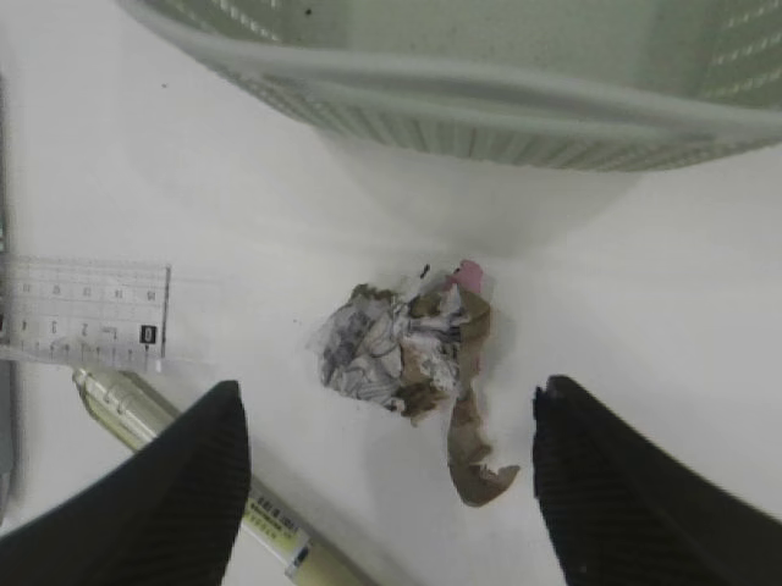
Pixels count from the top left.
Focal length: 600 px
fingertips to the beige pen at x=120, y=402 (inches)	4
